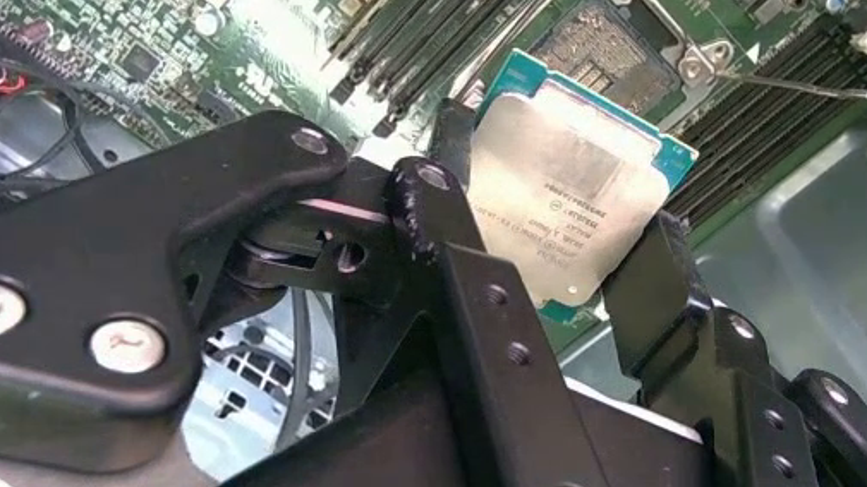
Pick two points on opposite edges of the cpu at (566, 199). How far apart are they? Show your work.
Actual size ~ 4.1 cm
Opposite edges: (470, 143), (636, 240)
Apparent size = sqrt((636 - 470)**2 + (240 - 143)**2) = 192 px
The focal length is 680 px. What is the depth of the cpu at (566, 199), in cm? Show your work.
Distance = focal length * actual size / apparent size = 680 * 4.1 / 192 = 14.5 cm
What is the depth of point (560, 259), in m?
0.146
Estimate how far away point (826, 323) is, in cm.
23.0
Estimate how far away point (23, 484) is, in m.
0.056
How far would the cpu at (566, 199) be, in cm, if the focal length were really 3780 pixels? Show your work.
Distance = focal length * actual size / apparent size = 3780 * 4.1 / 192 = 80.7 cm
